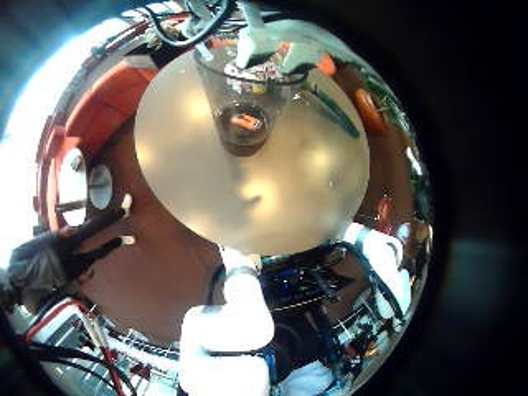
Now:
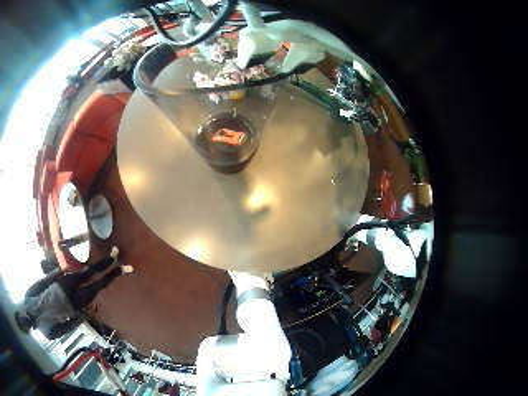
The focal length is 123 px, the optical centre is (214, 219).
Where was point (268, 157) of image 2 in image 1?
[275, 150]
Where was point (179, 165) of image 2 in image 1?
[193, 143]
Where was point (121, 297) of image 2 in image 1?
[109, 271]
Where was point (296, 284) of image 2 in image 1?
[281, 275]
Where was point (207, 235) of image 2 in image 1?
[208, 210]
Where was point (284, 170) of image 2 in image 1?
[288, 164]
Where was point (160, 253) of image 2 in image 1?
[155, 231]
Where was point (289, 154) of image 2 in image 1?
[295, 151]
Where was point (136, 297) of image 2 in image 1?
[124, 272]
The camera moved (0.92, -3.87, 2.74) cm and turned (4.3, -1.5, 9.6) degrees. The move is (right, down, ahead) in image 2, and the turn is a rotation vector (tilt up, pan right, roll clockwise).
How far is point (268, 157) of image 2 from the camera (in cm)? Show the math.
Match in image 1: (275, 150)
Lens distortion: too large to triangulate
Depth by eye ≈ 26.8 cm
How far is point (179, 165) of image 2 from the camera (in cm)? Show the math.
Match in image 1: (193, 143)
Lens distortion: too large to triangulate
Depth by eye ≈ 29.9 cm
